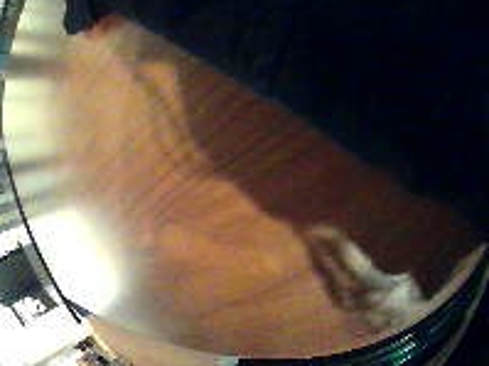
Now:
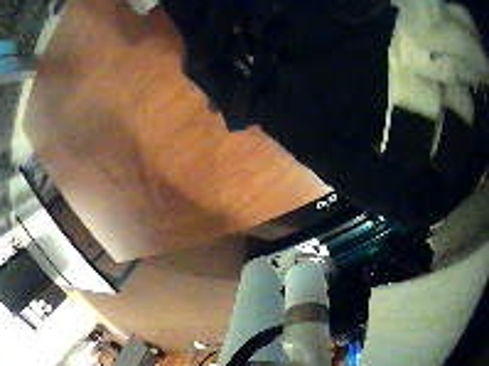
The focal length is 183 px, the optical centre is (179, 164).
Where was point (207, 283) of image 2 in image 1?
hidden
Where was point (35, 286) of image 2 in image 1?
[33, 285]
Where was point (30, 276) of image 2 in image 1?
[30, 274]
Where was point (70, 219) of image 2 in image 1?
hidden
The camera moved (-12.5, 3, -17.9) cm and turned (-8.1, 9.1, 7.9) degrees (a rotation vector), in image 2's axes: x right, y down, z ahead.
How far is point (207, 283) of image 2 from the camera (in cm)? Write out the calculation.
In image 1: hidden, so can't triangulate
Depth by eye: about 160.3 cm
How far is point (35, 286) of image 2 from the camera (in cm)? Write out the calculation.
In image 1: (33, 285)
Lens distortion: too large to triangulate
Depth by eye: about 311.4 cm
